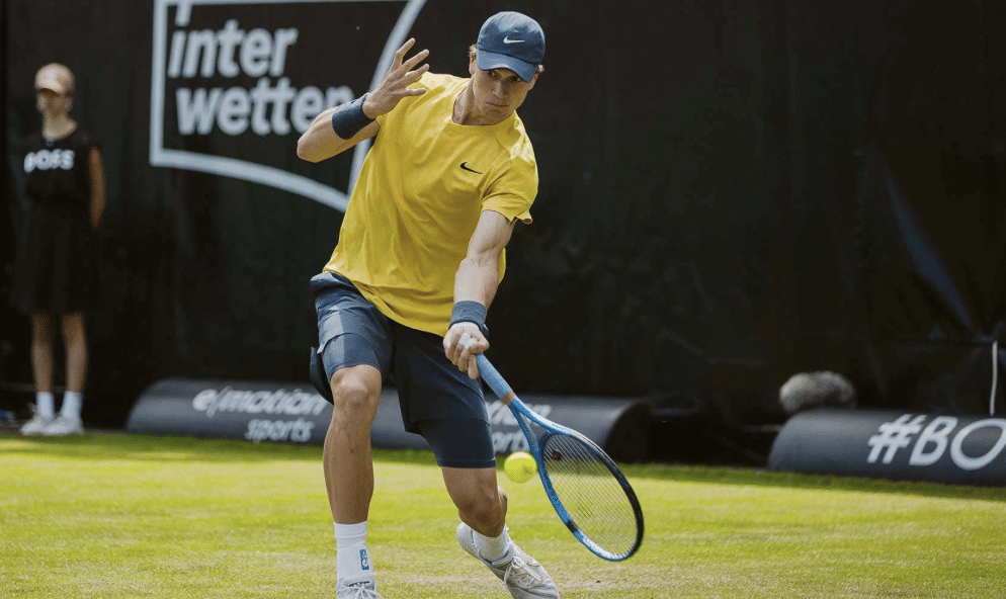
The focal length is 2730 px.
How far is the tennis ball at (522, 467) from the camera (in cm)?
700.0
